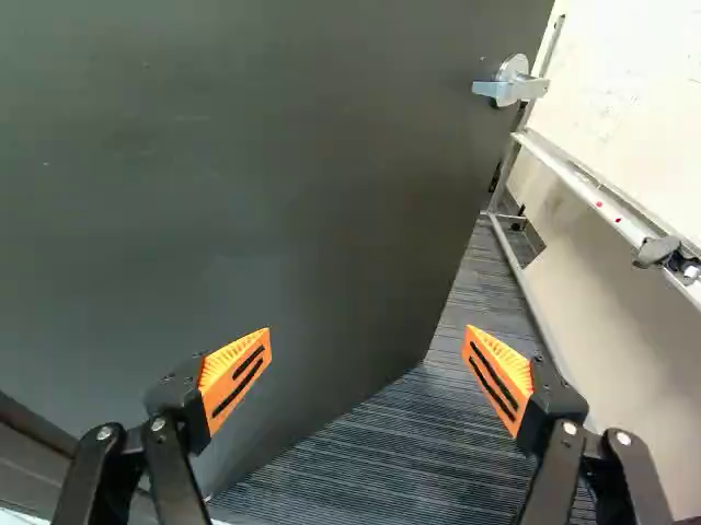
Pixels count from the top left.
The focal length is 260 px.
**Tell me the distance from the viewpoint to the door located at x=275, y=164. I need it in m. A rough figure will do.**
0.34 m.

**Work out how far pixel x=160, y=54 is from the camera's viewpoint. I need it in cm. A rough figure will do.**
22 cm.

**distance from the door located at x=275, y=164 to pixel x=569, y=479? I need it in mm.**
372 mm.

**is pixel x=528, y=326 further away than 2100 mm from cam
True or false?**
False.

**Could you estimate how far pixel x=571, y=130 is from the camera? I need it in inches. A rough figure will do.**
43 in.

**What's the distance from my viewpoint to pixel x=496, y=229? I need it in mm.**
1786 mm.

